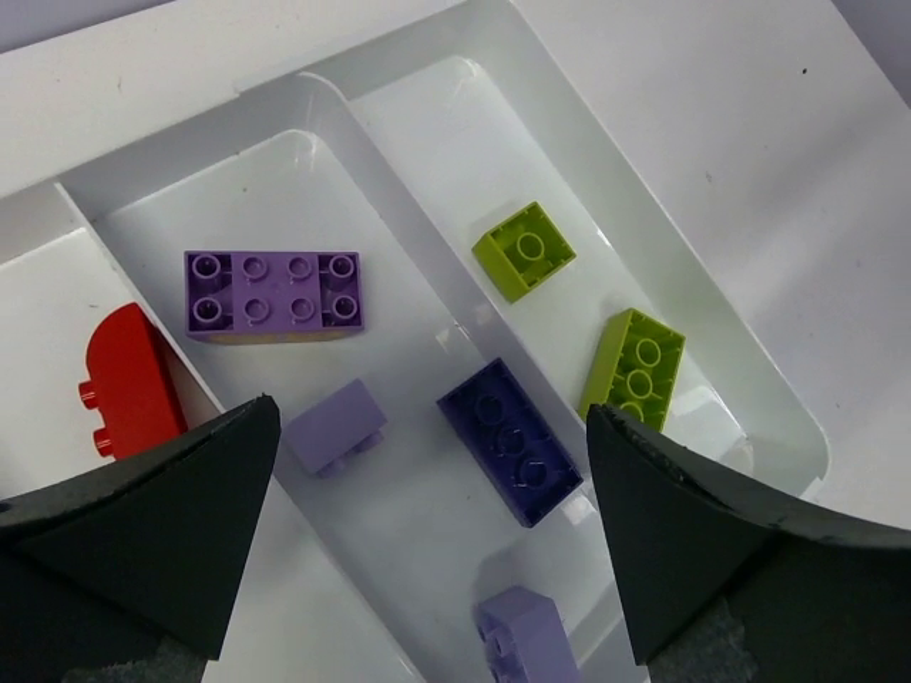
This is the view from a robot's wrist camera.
To carry something from the purple lego at x=248, y=298 over to the lime green brick at x=523, y=249, which direction in the camera image does the arm travel, left or right?
=> right
If the camera image were flipped horizontally, on which side of the purple lego at x=248, y=298 would the lime green brick at x=523, y=249 appear, left or right?
=> left
